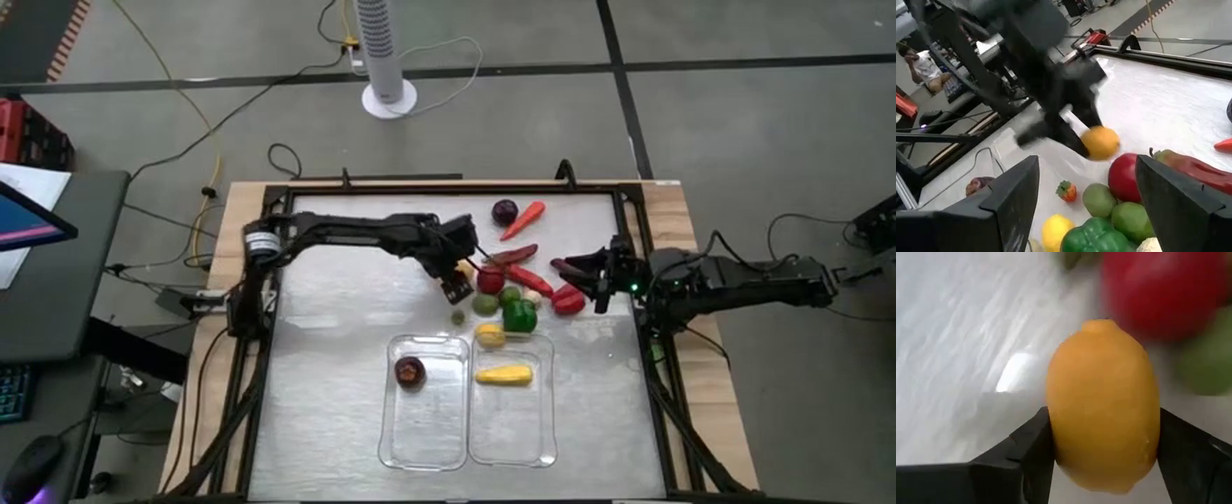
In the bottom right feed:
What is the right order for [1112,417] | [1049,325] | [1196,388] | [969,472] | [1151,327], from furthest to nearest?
[1049,325]
[1196,388]
[1151,327]
[1112,417]
[969,472]

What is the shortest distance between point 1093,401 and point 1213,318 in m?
0.09

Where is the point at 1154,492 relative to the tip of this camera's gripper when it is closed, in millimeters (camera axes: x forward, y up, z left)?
(52, -64, -47)

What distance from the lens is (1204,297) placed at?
0.339 ft

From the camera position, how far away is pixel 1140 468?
85mm

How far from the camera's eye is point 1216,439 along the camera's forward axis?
0.07 m

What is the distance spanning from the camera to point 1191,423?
0.16 meters

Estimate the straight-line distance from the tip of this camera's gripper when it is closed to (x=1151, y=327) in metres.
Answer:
0.05

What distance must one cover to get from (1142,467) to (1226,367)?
0.09 metres

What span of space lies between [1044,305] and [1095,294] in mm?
37

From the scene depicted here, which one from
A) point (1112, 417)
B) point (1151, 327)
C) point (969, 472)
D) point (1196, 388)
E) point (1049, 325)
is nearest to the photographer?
point (969, 472)

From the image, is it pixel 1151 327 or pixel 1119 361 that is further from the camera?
pixel 1151 327

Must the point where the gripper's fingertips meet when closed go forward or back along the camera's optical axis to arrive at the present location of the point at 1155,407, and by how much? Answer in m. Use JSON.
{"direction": "back", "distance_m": 0.022}

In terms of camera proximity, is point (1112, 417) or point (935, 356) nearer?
point (1112, 417)

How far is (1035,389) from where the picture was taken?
0.16 m

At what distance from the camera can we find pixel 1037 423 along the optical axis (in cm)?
8.9

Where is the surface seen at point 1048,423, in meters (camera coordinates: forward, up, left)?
(0.089, -0.018, 0.006)

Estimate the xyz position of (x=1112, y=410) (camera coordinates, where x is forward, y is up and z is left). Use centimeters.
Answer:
(8.1, -1.2, -1.8)

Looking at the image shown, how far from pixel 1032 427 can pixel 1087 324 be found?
0.05 m

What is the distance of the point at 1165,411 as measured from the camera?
0.10 m

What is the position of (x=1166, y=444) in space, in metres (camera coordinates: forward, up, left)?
(0.084, -0.026, -0.040)

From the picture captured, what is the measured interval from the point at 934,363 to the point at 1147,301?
0.441 feet

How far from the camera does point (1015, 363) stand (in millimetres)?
155

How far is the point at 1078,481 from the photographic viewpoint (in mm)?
93

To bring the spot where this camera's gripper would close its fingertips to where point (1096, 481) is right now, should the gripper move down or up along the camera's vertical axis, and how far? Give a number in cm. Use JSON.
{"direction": "down", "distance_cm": 2.1}

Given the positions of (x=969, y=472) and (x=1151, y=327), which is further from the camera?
(x=1151, y=327)

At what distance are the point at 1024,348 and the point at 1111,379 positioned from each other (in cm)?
8.8
